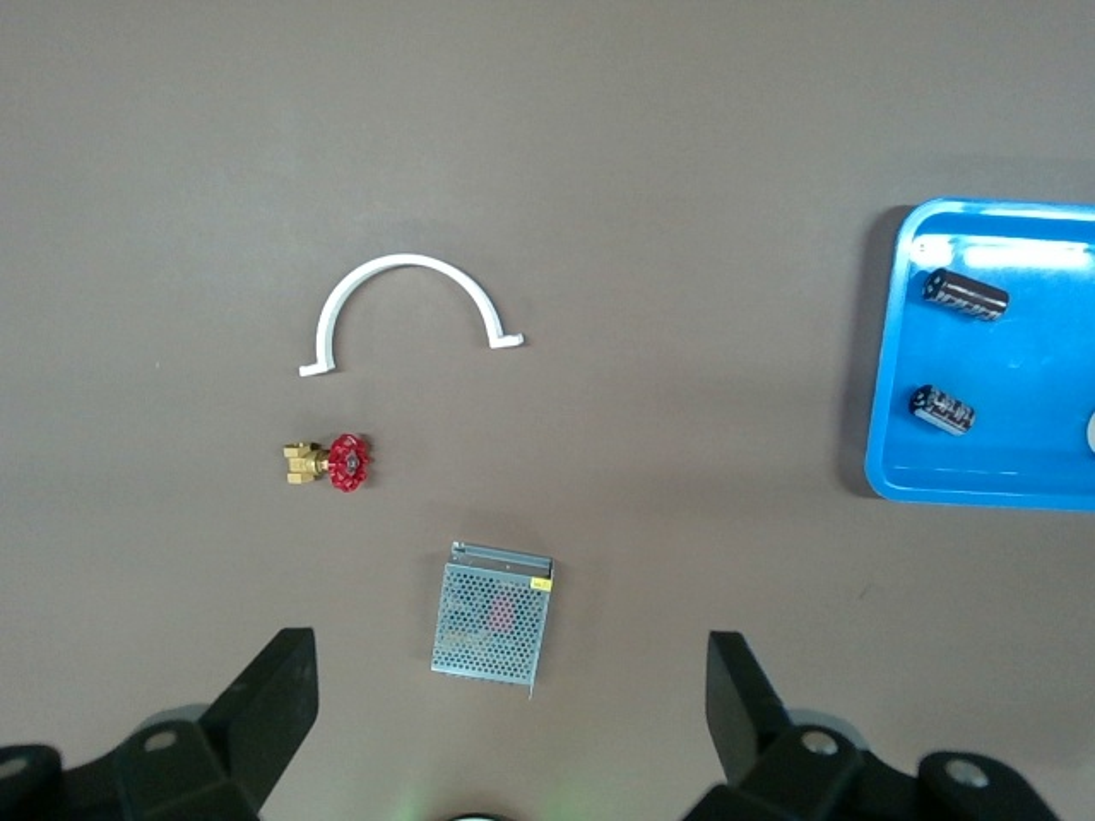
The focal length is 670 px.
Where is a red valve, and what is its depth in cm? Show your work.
Position in the image: (348, 460)
Endpoints: (349, 435), (349, 491)
Span in pixels = 491 − 435 = 56 px
Actual span ≈ 5.0 cm
Depth = focal length × actual span / span in pixels = 670 × 5.0 / 56 = 59.8 cm
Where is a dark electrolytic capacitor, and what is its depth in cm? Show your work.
Position in the image: (948, 289)
Endpoints: (926, 280), (1004, 309)
Span in pixels = √((1004 − 926)² + (309 − 280)²) = 83 px
Actual span ≈ 6.8 cm
Depth = focal length × actual span / span in pixels = 670 × 6.8 / 83 = 54.9 cm
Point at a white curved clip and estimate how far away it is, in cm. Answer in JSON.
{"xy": [401, 260], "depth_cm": 57.6}
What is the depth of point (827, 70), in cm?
55.9
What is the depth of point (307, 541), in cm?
63.9
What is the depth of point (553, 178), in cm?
57.8
